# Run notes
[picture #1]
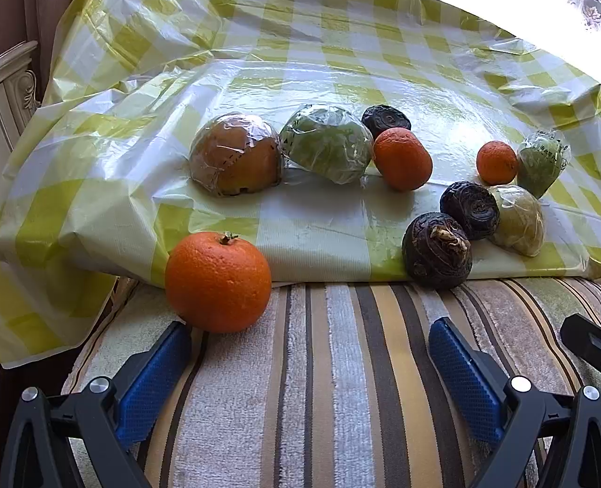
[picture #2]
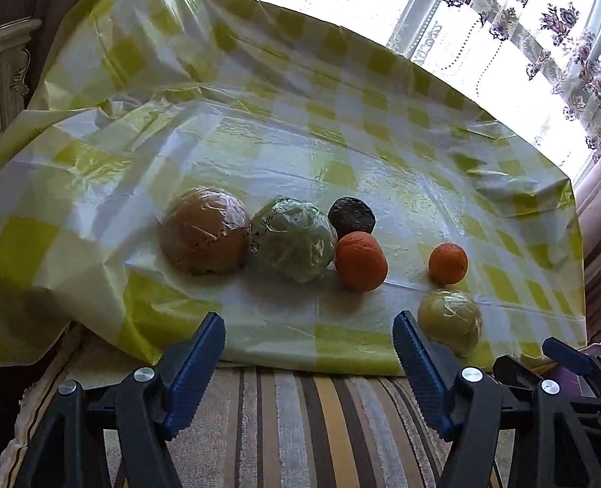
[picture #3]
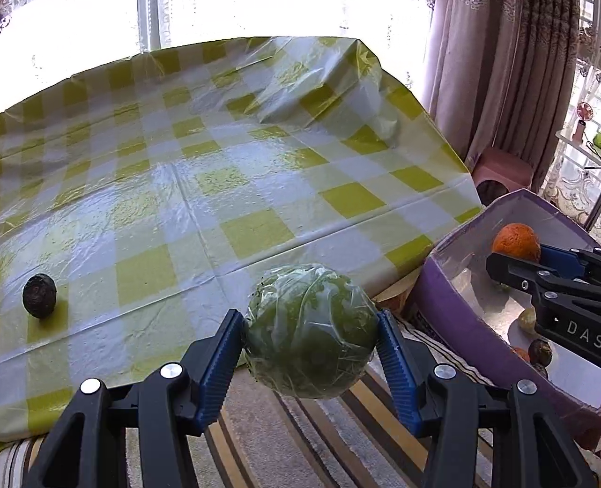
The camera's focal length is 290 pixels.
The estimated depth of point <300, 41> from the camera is 19.5 inches.
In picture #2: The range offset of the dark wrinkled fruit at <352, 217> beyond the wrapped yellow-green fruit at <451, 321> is 1.7 inches.
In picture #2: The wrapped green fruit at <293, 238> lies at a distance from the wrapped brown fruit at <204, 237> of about 2.0 inches.
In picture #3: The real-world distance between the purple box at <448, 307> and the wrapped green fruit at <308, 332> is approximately 7.1 inches.
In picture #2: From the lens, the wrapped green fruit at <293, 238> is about 6.6 inches away.
